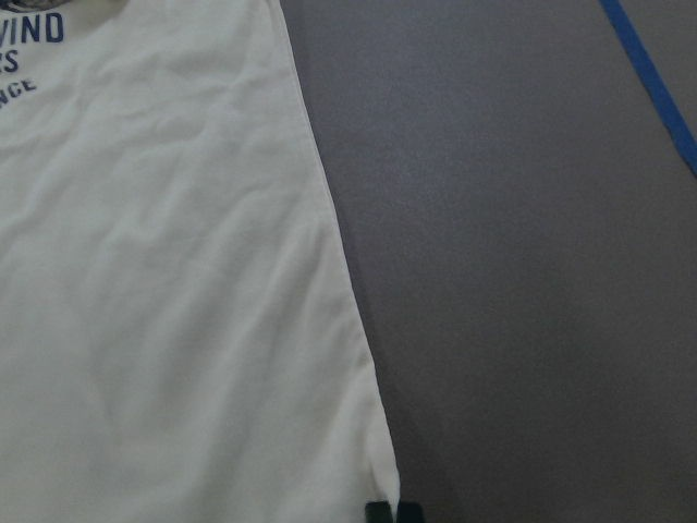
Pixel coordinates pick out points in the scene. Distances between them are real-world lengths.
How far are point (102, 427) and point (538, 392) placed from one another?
15.2cm

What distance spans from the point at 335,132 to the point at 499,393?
13.1 centimetres

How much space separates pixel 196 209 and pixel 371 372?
0.10 metres

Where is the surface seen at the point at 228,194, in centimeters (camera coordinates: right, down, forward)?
(-5.2, -2.8, 21.4)

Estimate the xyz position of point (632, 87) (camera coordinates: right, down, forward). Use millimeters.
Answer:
(133, -81, 237)

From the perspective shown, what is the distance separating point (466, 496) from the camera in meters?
0.16

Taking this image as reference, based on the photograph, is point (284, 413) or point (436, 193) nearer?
point (284, 413)

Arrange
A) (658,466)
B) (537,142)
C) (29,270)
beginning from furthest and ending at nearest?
(537,142)
(29,270)
(658,466)

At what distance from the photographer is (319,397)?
175mm

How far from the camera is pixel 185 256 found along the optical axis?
0.20 metres

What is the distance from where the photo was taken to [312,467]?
165 millimetres

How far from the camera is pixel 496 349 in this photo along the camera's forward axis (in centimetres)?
18.5

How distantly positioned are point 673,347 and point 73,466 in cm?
21.4

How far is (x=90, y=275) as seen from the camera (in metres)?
0.20

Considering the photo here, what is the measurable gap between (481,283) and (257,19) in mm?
179

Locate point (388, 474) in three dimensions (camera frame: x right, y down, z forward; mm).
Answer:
(12, 69, 161)

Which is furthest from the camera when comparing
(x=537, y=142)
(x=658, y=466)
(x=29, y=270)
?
(x=537, y=142)

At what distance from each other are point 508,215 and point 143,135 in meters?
0.17

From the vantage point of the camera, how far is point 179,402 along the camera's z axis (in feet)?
0.58

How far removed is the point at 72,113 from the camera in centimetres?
23.4

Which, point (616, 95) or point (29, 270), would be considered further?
point (616, 95)

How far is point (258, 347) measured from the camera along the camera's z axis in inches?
7.24

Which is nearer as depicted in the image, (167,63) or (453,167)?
(453,167)
